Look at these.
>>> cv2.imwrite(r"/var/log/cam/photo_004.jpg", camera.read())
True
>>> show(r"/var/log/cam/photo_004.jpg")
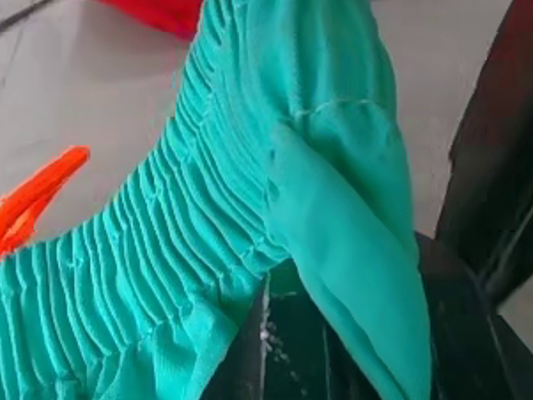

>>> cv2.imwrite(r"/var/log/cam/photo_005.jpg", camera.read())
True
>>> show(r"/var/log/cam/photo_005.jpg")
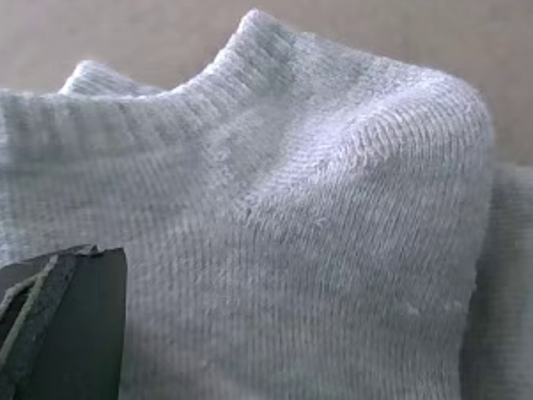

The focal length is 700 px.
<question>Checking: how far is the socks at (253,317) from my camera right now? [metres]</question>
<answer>roughly 0.107 m</answer>
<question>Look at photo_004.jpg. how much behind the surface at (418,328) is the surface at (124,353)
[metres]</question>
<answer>roughly 0.050 m</answer>
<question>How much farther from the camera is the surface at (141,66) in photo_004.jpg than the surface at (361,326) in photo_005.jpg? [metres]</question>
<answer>0.163 m</answer>
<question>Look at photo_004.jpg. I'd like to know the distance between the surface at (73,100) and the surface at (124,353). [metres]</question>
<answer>roughly 0.172 m</answer>
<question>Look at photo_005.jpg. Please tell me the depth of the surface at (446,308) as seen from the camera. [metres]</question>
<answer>roughly 0.113 m</answer>
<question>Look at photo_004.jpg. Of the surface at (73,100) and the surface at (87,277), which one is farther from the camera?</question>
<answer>the surface at (73,100)</answer>
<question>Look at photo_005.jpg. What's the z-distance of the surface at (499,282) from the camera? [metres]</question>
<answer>roughly 0.123 m</answer>
